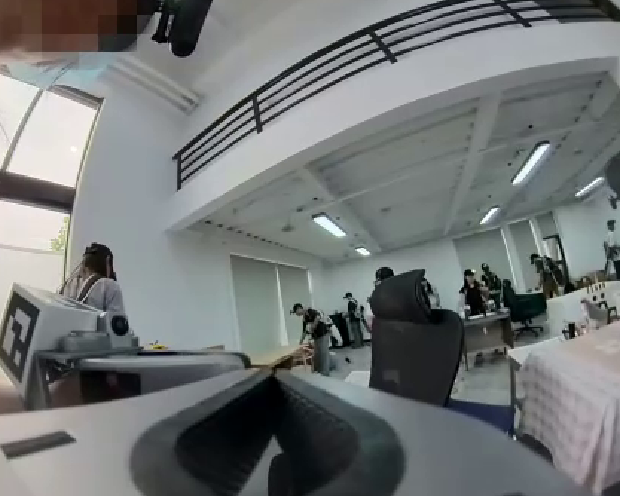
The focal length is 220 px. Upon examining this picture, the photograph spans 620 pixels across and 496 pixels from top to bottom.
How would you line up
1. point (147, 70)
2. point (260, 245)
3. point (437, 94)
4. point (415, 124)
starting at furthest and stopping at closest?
point (260, 245)
point (147, 70)
point (415, 124)
point (437, 94)

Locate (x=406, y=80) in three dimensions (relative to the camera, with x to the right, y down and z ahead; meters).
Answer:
(0.786, -1.313, 1.518)

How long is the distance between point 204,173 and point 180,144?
1470 millimetres

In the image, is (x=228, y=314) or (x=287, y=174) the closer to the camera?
(x=287, y=174)

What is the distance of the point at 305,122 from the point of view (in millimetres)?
1879

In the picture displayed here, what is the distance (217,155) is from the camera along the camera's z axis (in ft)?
8.761

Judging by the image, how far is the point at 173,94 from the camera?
304.2cm

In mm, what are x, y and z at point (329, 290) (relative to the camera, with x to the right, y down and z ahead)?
(461, 991, 5218)

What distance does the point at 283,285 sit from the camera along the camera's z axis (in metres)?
4.863

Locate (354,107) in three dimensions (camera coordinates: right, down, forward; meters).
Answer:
(0.381, -1.140, 1.685)

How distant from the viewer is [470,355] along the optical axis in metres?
2.643

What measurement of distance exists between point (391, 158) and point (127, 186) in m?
3.361

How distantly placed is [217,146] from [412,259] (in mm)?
4469

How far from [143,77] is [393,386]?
4671mm

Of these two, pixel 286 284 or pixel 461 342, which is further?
pixel 286 284

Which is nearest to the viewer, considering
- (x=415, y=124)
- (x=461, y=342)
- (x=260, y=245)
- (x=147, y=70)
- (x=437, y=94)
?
(x=461, y=342)

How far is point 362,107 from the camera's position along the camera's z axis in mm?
1654

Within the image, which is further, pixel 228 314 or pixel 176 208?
pixel 228 314

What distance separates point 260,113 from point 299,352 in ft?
11.783

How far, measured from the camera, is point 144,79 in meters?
2.535

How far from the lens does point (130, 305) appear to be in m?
2.044

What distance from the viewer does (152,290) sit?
7.690ft

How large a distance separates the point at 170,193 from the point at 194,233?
70.5 centimetres
